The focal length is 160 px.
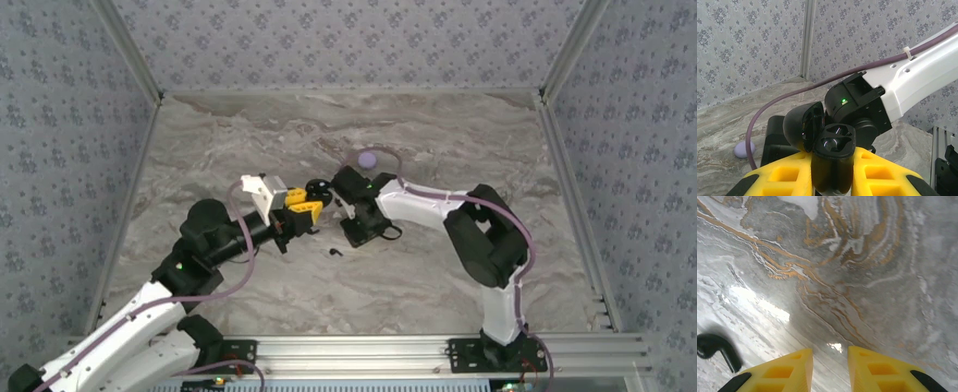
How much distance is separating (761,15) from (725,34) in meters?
0.164

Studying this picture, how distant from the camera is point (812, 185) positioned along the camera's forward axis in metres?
0.071

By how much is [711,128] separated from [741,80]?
0.247 m

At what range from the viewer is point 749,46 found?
2.080 ft

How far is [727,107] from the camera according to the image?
22.62 inches

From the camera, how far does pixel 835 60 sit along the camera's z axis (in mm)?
848

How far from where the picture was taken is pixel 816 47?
885mm

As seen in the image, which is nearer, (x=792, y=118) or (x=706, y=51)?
(x=792, y=118)

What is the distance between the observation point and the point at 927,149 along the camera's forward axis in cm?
55.3

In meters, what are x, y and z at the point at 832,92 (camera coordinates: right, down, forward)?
(0.007, -0.007, 0.182)

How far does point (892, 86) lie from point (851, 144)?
0.112 m

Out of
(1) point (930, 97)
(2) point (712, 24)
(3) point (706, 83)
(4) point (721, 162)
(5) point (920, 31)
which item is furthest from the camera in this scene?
(1) point (930, 97)

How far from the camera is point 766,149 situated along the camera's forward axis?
0.633ft

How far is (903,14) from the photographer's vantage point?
61.5 cm

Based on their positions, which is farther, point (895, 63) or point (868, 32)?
point (868, 32)

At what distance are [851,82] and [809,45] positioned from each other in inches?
30.56

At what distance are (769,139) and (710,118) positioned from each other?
1.463 feet

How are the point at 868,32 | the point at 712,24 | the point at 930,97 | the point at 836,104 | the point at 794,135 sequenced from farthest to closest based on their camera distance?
the point at 868,32 > the point at 930,97 > the point at 712,24 > the point at 836,104 > the point at 794,135

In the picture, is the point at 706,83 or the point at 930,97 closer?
the point at 706,83

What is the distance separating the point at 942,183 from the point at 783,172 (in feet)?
1.680

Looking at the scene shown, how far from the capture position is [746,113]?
0.561m

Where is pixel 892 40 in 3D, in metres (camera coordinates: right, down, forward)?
(0.276, -0.240, 0.665)

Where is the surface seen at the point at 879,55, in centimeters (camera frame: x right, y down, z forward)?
(23.8, -19.1, 71.3)
